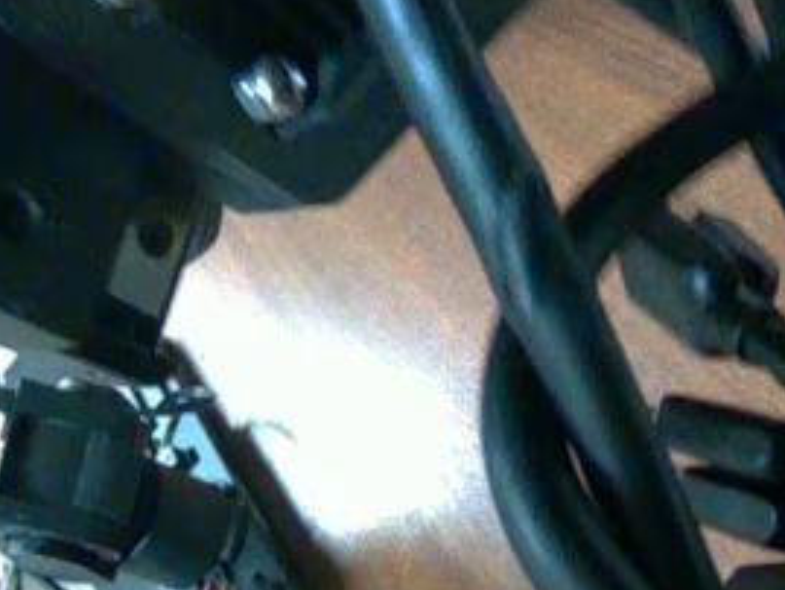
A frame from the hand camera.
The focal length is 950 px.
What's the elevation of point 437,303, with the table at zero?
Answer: It's 0.0 centimeters up.
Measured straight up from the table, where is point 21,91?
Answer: It's 34.6 centimeters up.
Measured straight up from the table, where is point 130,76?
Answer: Its height is 34.0 centimeters.
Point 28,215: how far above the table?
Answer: Its height is 33.9 centimeters.
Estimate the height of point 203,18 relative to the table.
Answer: Its height is 34.0 centimeters.
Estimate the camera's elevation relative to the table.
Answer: It's 38.5 centimeters up.
